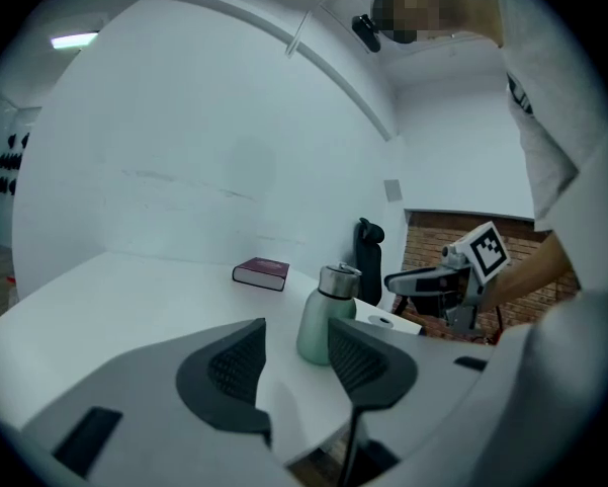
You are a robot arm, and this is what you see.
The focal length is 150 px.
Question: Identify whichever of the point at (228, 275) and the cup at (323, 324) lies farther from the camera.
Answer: point at (228, 275)

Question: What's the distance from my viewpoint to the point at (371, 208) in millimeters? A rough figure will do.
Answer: 1247

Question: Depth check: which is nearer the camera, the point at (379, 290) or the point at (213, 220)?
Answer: point at (213, 220)

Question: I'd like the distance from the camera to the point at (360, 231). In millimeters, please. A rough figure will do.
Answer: 1108

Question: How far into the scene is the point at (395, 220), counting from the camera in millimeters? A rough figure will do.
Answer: 1398

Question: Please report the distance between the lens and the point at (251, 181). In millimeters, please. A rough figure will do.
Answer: 595

